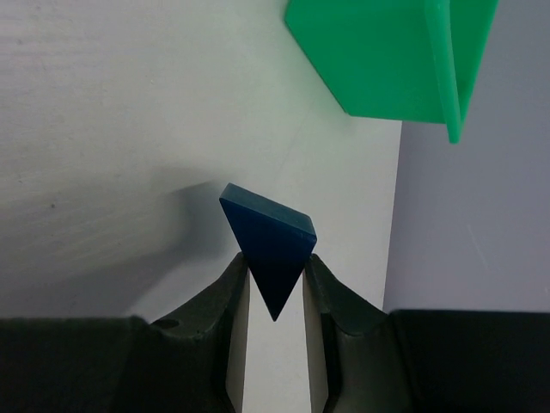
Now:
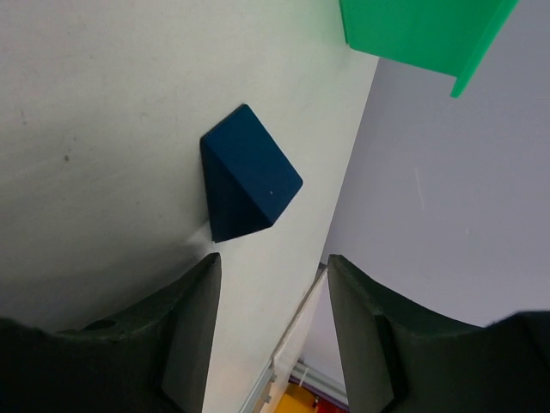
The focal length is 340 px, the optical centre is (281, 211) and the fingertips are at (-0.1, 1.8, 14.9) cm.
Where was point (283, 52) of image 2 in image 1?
[260, 125]
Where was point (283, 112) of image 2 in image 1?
[275, 175]
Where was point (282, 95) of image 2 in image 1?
[270, 161]
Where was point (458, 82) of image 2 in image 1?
[448, 128]
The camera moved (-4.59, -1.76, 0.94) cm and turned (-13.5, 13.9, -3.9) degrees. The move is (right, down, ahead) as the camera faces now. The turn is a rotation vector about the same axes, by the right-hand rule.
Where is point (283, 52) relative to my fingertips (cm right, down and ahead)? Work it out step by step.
In image 1: (260, 125)
Lens distortion: small
Without the rotation = (260, 125) rotated by (13.5, -13.9, 3.9) degrees = (177, 21)
Shift in x = 177 - 283 = -106 px
Pixels from centre = 177 - 281 = -104 px
Depth = (focal length * move right - pixels from centre * move ahead) / shift = (340 * (-4.59) - (-104) * 0.94) / (-106) = (-1560.6 - (-97.76)) / (-106) = -1462.84 / (-106) = 13.8 cm
Right of the camera = (x - centre x) * depth / focal length = (283 - 281) * 13.8 / 340 = 0.1 cm
Down from the camera = (y - centre y) * depth / focal length = (52 - 211) * 13.8 / 340 = -6.5 cm
Offset = (right, down, depth) - fingertips = (0.1, -6.5, 13.8) - (-0.1, 1.8, 14.9) = (0.2, -8.3, -1.1) cm
Is that point where the fingertips would close? no
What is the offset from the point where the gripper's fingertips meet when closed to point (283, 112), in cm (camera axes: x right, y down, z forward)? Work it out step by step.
In image 1: (275, 175)
Lens distortion: small
Without the rotation = (275, 175) rotated by (13.5, -13.9, 3.9) degrees = (193, 84)
Shift in x = 193 - 283 = -90 px
Pixels from centre = 193 - 281 = -88 px
Depth = (focal length * move right - pixels from centre * move ahead) / shift = (340 * (-4.59) - (-88) * 0.94) / (-90) = (-1560.6 - (-82.72)) / (-90) = -1477.88 / (-90) = 16.4 cm
Right of the camera = (x - centre x) * depth / focal length = (283 - 281) * 16.4 / 340 = 0.1 cm
Down from the camera = (y - centre y) * depth / focal length = (112 - 211) * 16.4 / 340 = -4.8 cm
Offset = (right, down, depth) - fingertips = (0.1, -4.8, 16.4) - (-0.1, 1.8, 14.9) = (0.2, -6.6, 1.5) cm
Is that point where the fingertips would close? no
